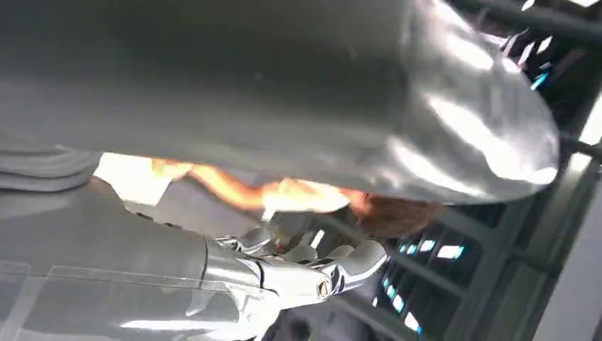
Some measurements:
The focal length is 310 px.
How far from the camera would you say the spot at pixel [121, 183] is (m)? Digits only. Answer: 0.580
